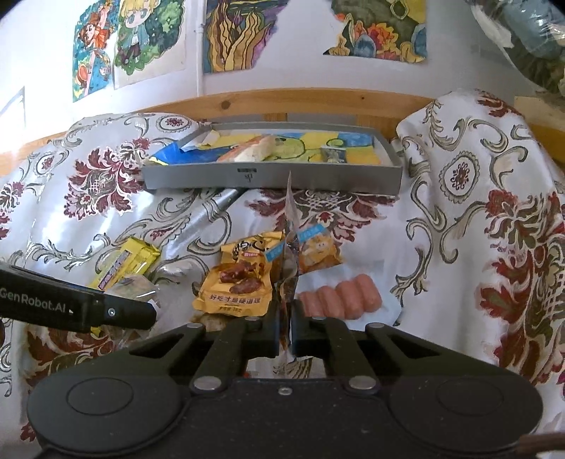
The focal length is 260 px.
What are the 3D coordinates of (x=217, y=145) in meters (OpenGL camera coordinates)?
(-0.136, 0.195, -0.489)

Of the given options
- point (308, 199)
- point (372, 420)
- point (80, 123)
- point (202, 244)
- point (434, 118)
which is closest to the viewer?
point (372, 420)

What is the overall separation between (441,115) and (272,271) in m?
0.356

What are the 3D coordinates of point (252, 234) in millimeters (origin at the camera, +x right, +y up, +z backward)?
(-34, 10, -273)

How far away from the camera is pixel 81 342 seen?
7.01 inches

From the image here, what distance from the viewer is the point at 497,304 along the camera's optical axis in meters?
0.126

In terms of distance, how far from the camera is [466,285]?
166 millimetres

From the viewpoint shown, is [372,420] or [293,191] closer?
[372,420]

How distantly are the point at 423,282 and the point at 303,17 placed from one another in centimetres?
59.4

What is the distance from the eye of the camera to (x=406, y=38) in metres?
0.411

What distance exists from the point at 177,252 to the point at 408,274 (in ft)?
0.733

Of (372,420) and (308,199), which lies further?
(308,199)

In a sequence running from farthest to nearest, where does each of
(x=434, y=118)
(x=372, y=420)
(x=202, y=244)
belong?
(x=434, y=118), (x=202, y=244), (x=372, y=420)

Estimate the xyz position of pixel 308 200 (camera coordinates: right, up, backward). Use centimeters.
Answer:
(2.5, 4.8, -29.0)

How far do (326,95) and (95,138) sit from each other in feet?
1.504

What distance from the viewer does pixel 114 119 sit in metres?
0.407

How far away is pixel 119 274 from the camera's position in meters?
0.226

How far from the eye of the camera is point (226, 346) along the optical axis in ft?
0.245

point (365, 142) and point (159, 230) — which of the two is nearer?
point (159, 230)

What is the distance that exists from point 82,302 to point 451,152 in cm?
39.9

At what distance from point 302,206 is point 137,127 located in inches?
14.54

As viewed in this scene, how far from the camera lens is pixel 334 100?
18.15 inches

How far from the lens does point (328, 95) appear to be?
1.506 feet
